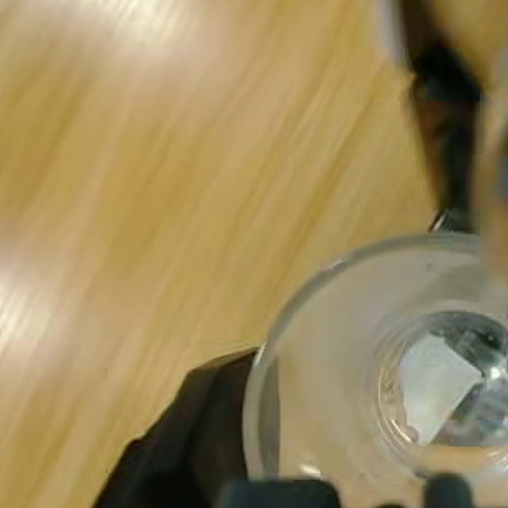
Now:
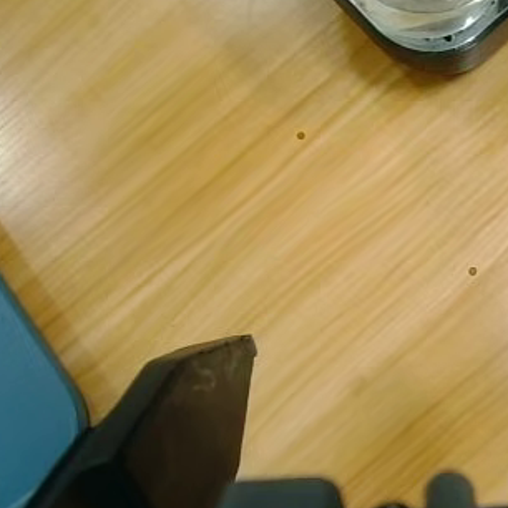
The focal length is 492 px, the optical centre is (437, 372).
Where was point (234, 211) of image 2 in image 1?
out of view
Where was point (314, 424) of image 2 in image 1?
out of view
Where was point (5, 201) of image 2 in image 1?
out of view
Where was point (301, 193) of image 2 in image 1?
out of view
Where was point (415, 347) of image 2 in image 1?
out of view
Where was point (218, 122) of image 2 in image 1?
out of view
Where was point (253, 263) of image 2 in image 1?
out of view
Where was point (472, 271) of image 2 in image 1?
out of view
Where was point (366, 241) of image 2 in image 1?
out of view
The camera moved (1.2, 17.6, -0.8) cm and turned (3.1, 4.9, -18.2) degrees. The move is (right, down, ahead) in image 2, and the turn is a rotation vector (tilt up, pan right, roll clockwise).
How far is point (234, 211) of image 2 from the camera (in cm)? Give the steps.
In image 1: out of view, so can't triangulate
Depth: about 21.7 cm
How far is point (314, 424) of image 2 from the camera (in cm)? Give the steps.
In image 1: out of view, so can't triangulate
Depth: about 21.5 cm
